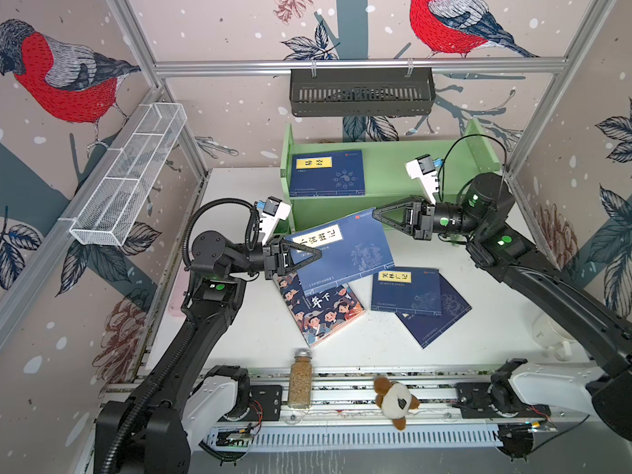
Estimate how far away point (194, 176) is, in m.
1.246
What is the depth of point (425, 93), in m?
0.941
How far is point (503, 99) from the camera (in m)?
1.057
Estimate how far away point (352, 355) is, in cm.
82.7
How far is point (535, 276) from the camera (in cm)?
49.4
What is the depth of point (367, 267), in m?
0.626
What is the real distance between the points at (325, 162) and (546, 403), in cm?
66.2
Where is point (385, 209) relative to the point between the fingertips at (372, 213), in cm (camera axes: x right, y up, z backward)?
2.3, 1.0, 1.1
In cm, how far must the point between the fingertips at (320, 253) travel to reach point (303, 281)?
6.3
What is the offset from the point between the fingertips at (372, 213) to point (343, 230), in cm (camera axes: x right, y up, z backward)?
-5.6, -3.3, -0.8
